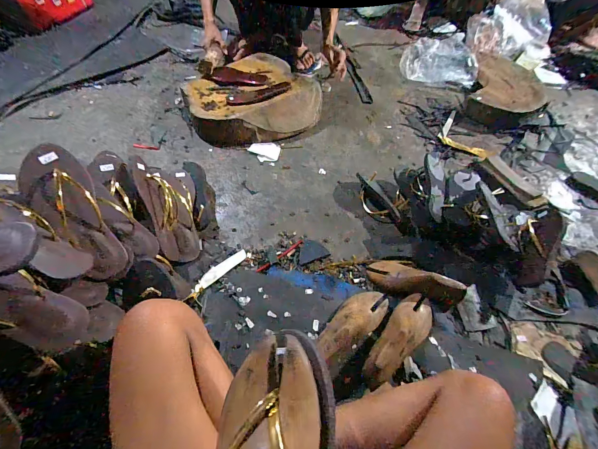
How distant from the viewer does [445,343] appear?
66.4cm

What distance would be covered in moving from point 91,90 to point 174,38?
51.0cm

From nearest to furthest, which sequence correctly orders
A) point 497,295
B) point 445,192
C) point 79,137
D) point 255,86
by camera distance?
point 497,295 < point 445,192 < point 79,137 < point 255,86

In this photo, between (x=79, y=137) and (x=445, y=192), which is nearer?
(x=445, y=192)

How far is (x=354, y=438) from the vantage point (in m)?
0.467

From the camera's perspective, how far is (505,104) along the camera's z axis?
109.2 centimetres

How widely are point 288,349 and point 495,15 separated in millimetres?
1845

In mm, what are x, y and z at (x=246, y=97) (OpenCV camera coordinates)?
(-186, -451, 1037)

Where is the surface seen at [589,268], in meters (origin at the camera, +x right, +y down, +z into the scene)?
(0.773, 0.117, 0.774)

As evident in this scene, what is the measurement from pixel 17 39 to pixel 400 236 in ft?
5.549

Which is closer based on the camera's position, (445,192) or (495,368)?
(495,368)

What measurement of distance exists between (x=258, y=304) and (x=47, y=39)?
1511 millimetres

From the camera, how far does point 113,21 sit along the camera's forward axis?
1373 mm

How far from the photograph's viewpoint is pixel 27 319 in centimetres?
39.8

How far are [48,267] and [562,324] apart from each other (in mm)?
1053

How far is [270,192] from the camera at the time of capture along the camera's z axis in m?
0.877

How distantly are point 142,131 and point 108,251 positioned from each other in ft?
2.138

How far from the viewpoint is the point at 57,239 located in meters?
0.461

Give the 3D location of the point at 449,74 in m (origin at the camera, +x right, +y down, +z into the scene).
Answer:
(0.639, -0.637, 1.233)

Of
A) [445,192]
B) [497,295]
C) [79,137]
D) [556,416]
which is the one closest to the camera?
[556,416]

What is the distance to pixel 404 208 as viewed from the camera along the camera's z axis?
839mm

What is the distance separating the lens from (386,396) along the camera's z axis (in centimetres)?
48.0

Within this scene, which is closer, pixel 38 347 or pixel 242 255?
pixel 38 347
